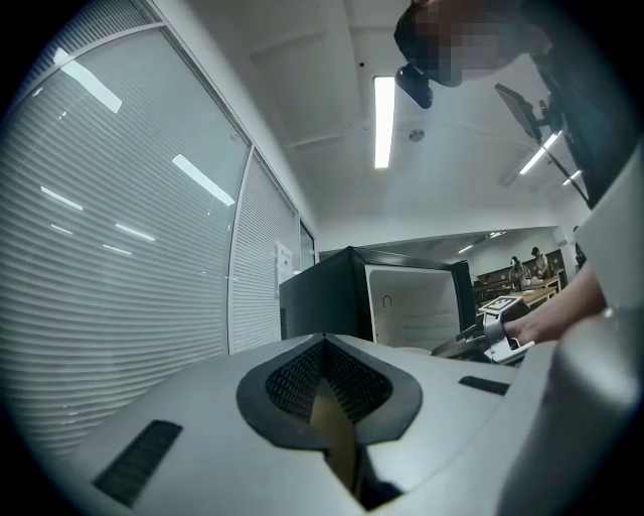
the surface at (205,222) depth value (cm) ... 63
the surface at (289,202) compared to the surface at (242,133), nearer ... surface at (242,133)
depth of the surface at (389,211) (cm) ... 286
spatial distance the surface at (389,211) to the surface at (289,202) (cm) ... 211
viewer distance to the surface at (307,184) (cm) ... 265
the surface at (228,229) depth from viewpoint (cm) ... 78
the surface at (212,288) z-depth (cm) ... 63
